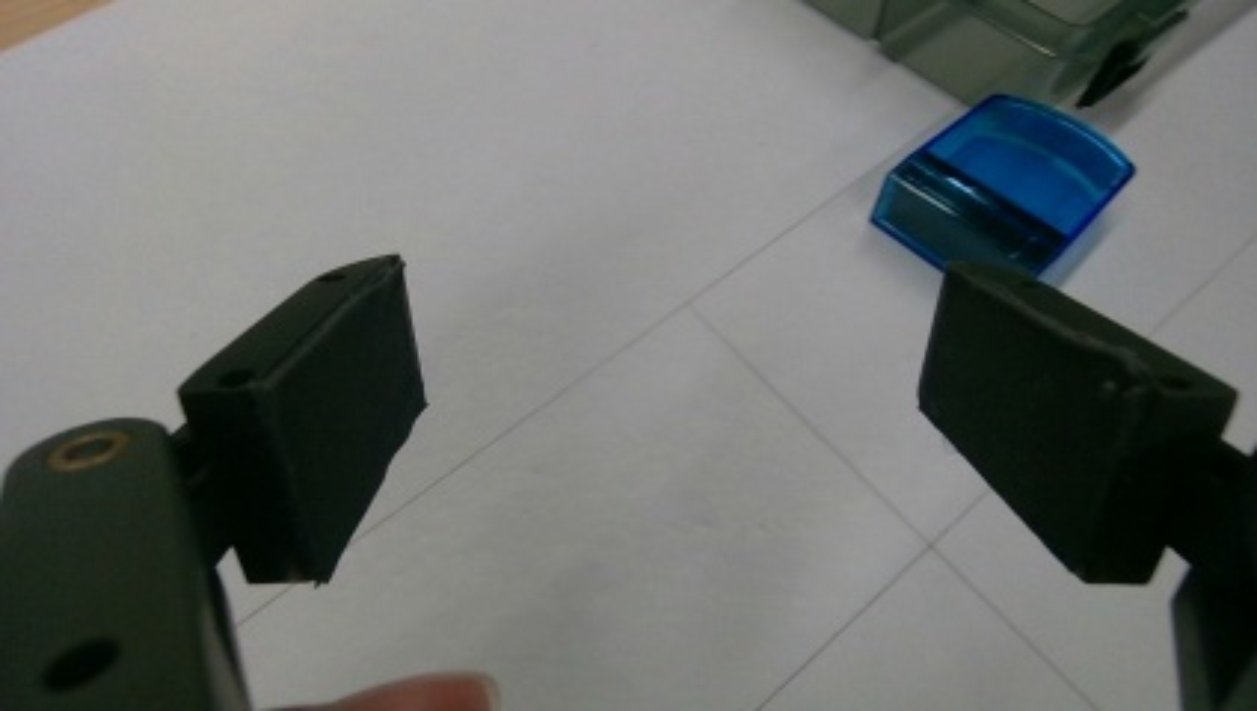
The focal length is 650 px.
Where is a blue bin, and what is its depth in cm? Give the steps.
Pixel: (1006, 182)
Opposite edges: (932, 264), (1063, 114)
Apparent span = √((1063 - 932)² + (264 - 114)²) = 199 px
Actual span ≈ 6.2 cm
Depth = focal length · actual span / apparent span = 650 · 6.2 / 199 = 20.3 cm
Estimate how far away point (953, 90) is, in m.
0.229
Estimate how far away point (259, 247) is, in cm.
22.2
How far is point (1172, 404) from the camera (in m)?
0.064
